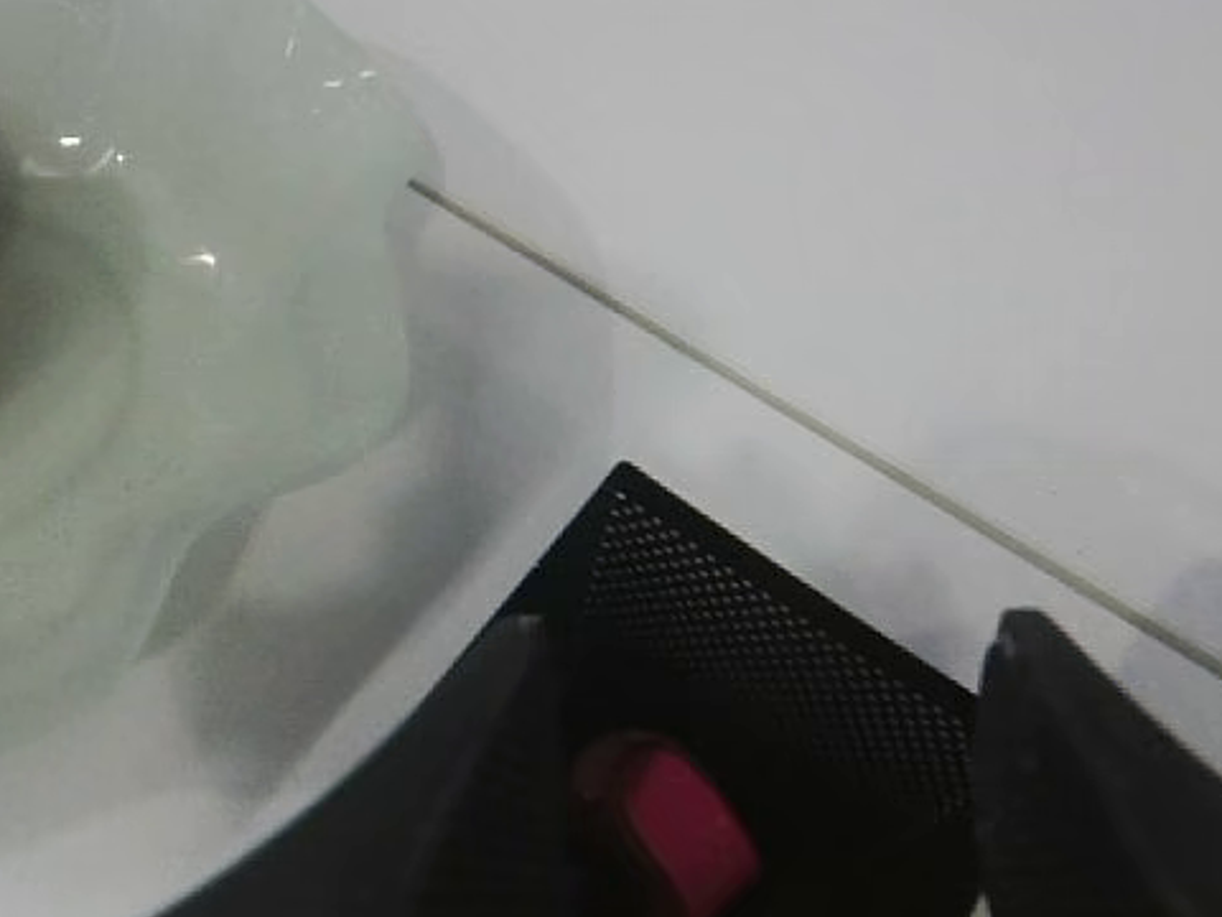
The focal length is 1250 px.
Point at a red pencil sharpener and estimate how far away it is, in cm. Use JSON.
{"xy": [673, 836], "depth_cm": 21.6}
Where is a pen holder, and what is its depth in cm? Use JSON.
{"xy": [823, 704], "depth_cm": 18.7}
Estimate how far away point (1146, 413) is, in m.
0.342
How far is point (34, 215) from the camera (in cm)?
29.4
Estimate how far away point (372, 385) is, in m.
0.245
